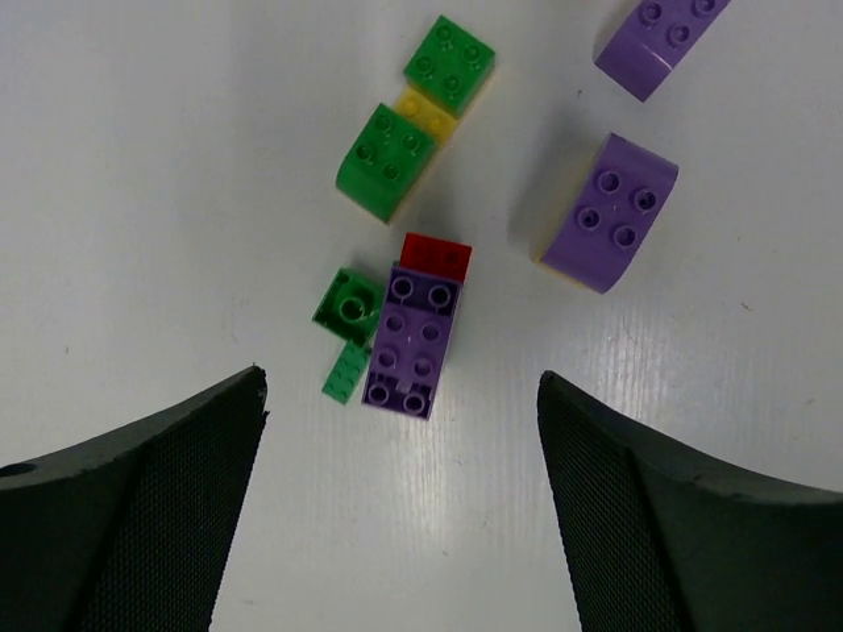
For the fingertips to be even with the red brick located at (x=435, y=253), the arm must advance 0.09 m.
Distance from the fingertips to the long purple brick located at (x=415, y=342): 0.08 m.
Relative to my fingers, the red brick located at (x=435, y=253) is on my right.
